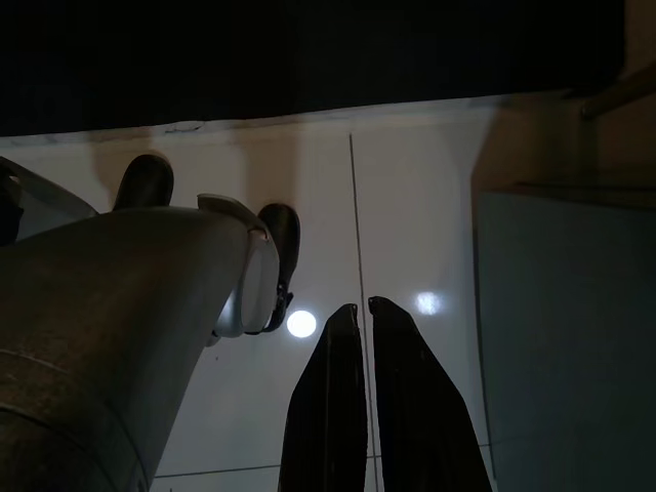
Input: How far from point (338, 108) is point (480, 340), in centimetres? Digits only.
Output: 41.4
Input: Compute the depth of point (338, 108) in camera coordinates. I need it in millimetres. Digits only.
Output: 605
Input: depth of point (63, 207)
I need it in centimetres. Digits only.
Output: 36.8
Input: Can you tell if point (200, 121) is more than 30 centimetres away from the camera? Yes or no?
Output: yes
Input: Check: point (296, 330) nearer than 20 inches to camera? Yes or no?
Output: no
